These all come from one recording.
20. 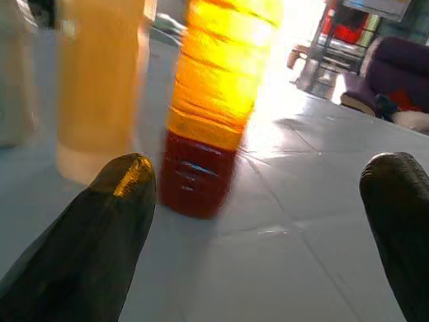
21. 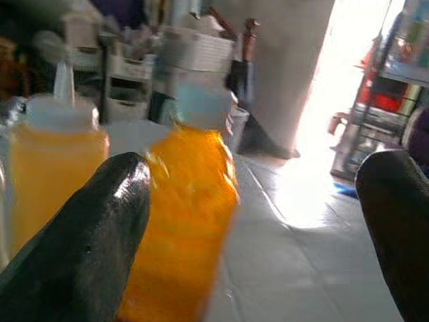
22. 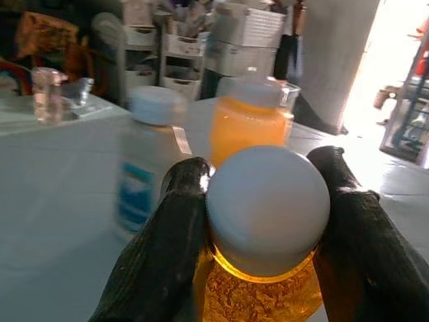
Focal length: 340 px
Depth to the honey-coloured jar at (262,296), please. 96 mm.
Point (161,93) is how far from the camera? 234 mm.
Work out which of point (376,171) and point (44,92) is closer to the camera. Point (376,171).
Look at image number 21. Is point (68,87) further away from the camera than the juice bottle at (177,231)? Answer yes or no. Yes.
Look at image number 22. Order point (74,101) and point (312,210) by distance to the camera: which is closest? Point (312,210).
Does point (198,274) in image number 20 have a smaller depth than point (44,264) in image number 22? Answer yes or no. Yes.
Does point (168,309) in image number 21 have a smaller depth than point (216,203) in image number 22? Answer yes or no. No.
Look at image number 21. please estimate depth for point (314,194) 569 mm.
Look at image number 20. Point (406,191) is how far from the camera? 79 mm.
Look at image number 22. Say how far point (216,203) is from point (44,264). 232 mm.
